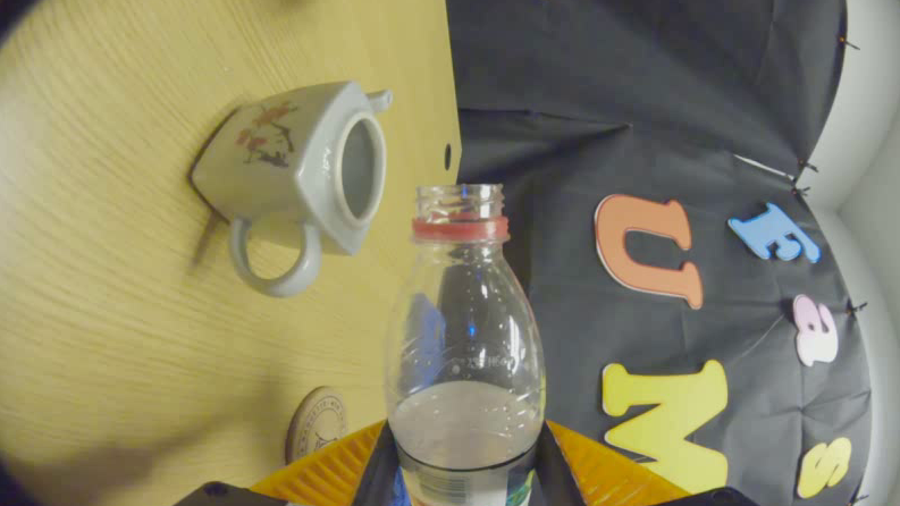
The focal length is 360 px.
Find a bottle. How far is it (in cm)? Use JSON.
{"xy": [467, 367], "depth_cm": 10.6}
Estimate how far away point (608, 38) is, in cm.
87.0
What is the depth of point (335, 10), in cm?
21.4
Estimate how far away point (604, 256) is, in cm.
83.4
